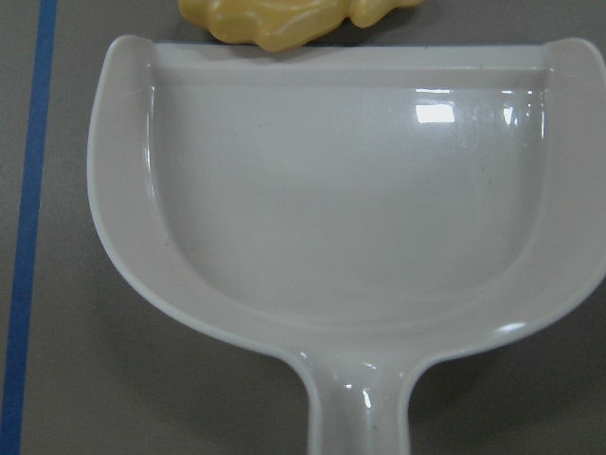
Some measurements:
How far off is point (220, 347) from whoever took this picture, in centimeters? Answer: 20.6
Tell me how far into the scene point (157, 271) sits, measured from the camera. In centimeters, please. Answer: 18.3
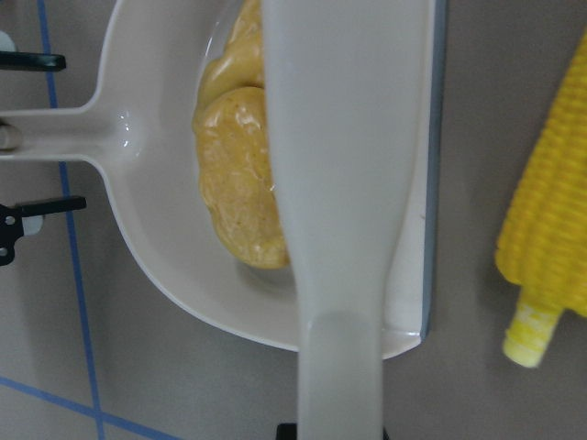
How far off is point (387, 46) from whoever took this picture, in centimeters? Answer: 9.3
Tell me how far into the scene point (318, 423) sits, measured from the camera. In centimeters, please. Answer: 10.8
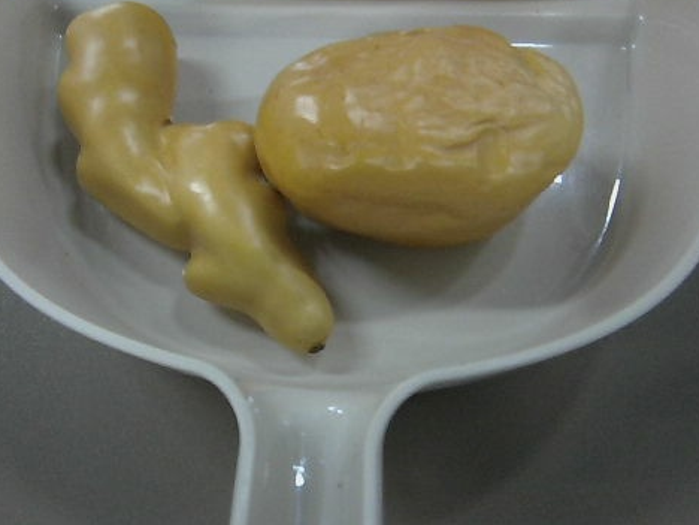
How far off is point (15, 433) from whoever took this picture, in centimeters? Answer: 21.0
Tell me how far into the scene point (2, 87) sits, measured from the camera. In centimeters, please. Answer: 22.2
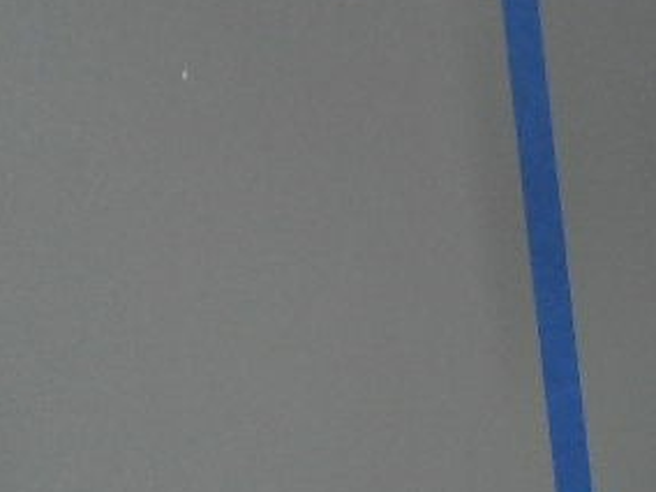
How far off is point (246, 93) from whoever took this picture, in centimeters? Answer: 28.7
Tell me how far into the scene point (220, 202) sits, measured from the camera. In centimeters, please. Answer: 28.5
